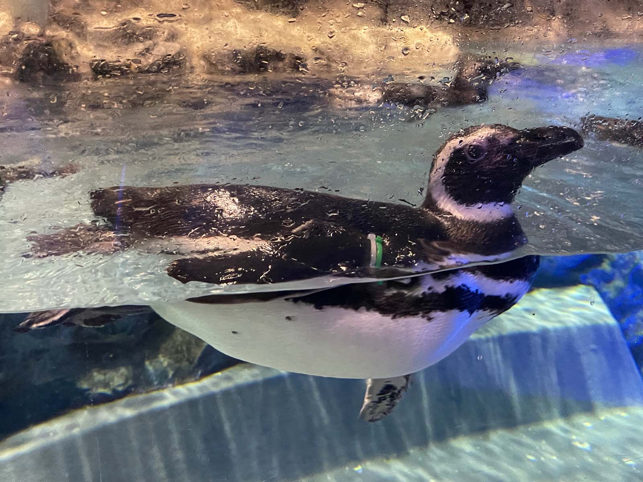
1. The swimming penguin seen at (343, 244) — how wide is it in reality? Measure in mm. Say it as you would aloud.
Two hundred fifty-three millimetres
